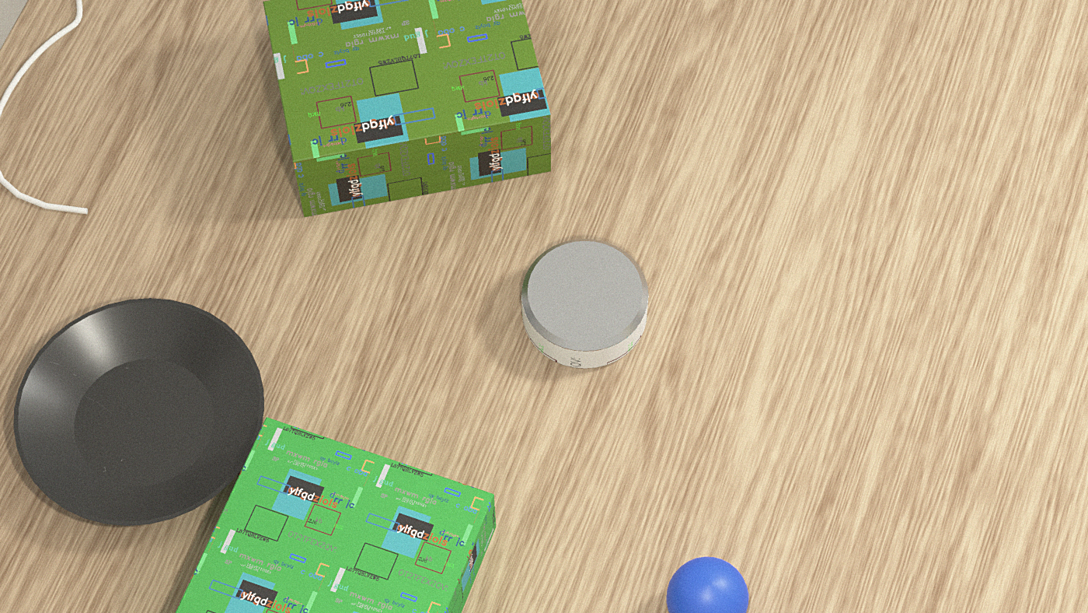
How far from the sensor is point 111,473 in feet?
4.894

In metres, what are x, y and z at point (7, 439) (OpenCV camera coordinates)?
(-0.357, 0.088, 1.508)

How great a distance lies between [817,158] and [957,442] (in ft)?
0.767

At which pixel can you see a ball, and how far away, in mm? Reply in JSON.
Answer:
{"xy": [707, 588], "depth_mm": 1401}

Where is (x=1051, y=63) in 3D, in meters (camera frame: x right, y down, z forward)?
(0.367, -0.176, 1.640)

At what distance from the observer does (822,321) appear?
5.066 feet

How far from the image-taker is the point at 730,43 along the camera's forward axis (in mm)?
1650

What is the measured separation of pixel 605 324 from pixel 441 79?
0.671 ft

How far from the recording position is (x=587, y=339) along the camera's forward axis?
1500mm

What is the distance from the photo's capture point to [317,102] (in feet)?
5.048

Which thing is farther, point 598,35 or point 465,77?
point 598,35

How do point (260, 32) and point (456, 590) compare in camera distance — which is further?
point (260, 32)

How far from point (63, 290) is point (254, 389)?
0.541 feet

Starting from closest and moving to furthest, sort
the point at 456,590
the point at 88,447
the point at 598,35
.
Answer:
the point at 456,590, the point at 88,447, the point at 598,35

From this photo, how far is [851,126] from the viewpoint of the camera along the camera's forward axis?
161.6 centimetres

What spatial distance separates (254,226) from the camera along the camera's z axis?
158.2 centimetres

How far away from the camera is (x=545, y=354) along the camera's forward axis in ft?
5.005

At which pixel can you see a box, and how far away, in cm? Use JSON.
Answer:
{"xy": [406, 97], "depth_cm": 154.0}

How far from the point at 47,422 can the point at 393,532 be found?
0.845ft
